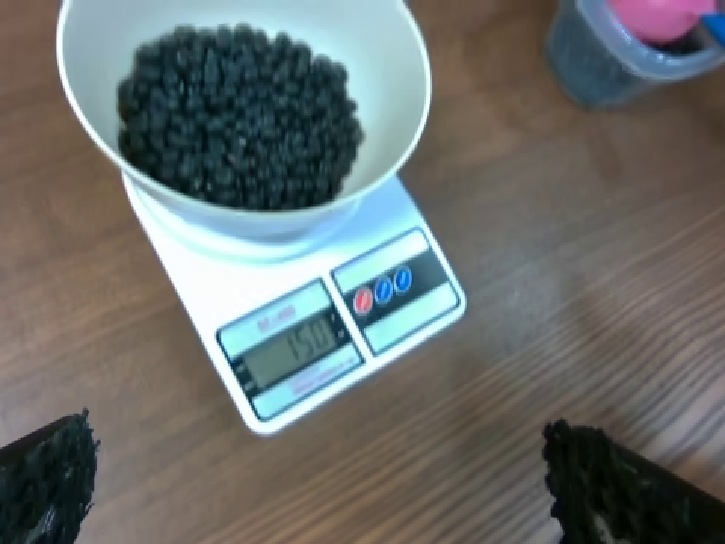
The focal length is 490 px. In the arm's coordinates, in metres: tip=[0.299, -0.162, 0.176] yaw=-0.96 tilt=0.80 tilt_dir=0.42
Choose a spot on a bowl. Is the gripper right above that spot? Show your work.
Bowl: at (401, 105)
Going straight down, the gripper lands at: (267, 441)
Gap right in the picture ≈ 0.055 m
Gap up in the picture ≈ 0.166 m
Picture right, in the arm's axes = (cos(yaw), sin(yaw)) = (cos(-0.96), sin(-0.96)) = (0.574, -0.819)
Picture up, in the arm's axes = (-sin(yaw), cos(yaw)) = (0.819, 0.574)
Move = gap right × picture right + gap up × picture up = 0.055 × (0.574, -0.819) + 0.166 × (0.819, 0.574) = (0.168, 0.050) m
New position = tip + move = (0.299, -0.162) + (0.168, 0.050) = (0.467, -0.112) m
Length of the move = √(0.168² + 0.050²) = 0.175 m
Lined up (within 0.02 m)? 0.175 ≥ 0.02, so no
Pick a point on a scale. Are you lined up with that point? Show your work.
Scale: at (431, 295)
Going straight down, the gripper lands at: (267, 441)
Gap right in the picture ≈ 0.093 m
Gap up in the picture ≈ 0.085 m
Picture right, in the arm's axes = (cos(yaw), sin(yaw)) = (cos(-0.96), sin(-0.96)) = (0.574, -0.819)
Picture up, in the arm's axes = (-sin(yaw), cos(yaw)) = (0.819, 0.574)
Move = gap right × picture right + gap up × picture up = 0.093 × (0.574, -0.819) + 0.085 × (0.819, 0.574) = (0.123, -0.027) m
New position = tip + move = (0.299, -0.162) + (0.123, -0.027) = (0.422, -0.189) m
Length of the move = √(0.123² + (-0.027)²) = 0.126 m
Lined up (within 0.02 m)? 0.126 ≥ 0.02, so no
